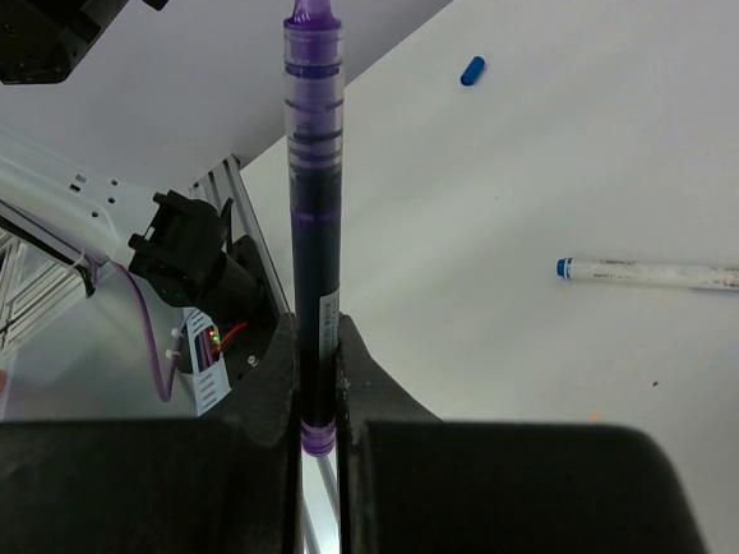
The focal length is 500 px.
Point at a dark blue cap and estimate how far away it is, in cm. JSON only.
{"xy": [472, 72], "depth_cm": 54.6}
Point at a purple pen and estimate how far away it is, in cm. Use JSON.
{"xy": [312, 207], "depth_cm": 9.0}
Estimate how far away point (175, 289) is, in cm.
45.0
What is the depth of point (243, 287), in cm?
50.6
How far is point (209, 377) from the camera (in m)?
0.517
